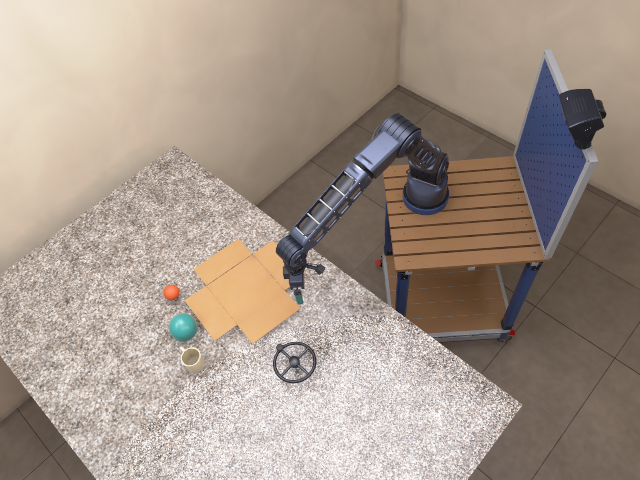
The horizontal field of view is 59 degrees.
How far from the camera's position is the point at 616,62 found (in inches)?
111.58

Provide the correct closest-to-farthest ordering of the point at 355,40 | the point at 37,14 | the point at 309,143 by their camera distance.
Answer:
the point at 37,14 → the point at 355,40 → the point at 309,143

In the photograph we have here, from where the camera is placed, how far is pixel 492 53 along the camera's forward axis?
3340 millimetres

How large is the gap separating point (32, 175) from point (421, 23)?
98.47 inches

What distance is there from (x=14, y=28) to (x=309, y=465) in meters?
1.764

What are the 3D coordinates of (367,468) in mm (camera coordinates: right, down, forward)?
(149, 717, 1757)

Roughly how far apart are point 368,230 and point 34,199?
6.028ft

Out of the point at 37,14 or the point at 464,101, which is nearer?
the point at 37,14

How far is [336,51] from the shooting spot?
3343 mm

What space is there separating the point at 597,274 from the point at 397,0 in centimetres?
204.4

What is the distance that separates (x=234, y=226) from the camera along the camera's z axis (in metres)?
2.334

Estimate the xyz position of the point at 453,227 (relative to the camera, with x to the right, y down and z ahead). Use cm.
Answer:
(56.3, -5.3, 236.2)

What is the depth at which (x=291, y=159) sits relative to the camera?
3.610 m

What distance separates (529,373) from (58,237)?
7.622ft

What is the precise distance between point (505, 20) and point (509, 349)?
5.937 ft

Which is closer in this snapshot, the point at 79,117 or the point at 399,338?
the point at 399,338

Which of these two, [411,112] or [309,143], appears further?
[411,112]

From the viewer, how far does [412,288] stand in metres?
2.981

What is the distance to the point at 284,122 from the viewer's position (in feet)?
10.960

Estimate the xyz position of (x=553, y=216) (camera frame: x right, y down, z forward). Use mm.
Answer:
(884, -89, 2119)

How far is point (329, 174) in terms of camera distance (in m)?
3.689

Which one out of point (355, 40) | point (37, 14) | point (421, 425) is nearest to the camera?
point (421, 425)

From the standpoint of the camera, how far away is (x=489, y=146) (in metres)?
3.713
